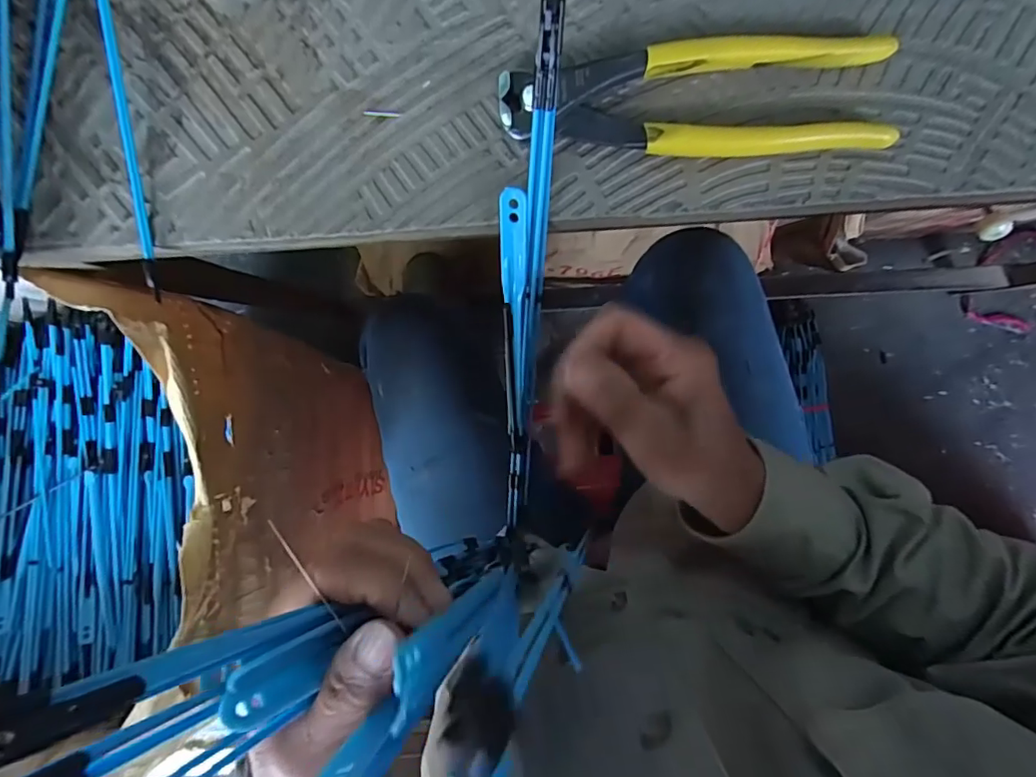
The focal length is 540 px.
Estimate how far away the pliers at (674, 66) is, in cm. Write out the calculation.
Opposite edges: (502, 126), (894, 126)
Physical size parallel to the image plane ≈ 16.8 cm
Size in pixels = 894 - 502 = 392 px
Distance from the camera = focal length * physical size / size in pixels = 540 * 16.8 / 392 = 23.1 cm
